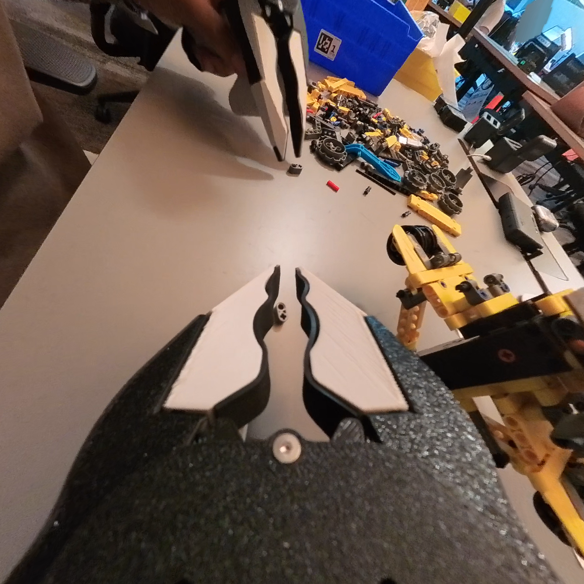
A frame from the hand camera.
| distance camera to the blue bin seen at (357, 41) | 42.2 cm. |
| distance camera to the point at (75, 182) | 18.9 cm. |
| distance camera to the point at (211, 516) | 4.3 cm. |
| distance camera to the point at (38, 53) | 30.6 cm. |
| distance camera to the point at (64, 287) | 14.4 cm. |
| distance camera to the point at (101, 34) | 76.5 cm. |
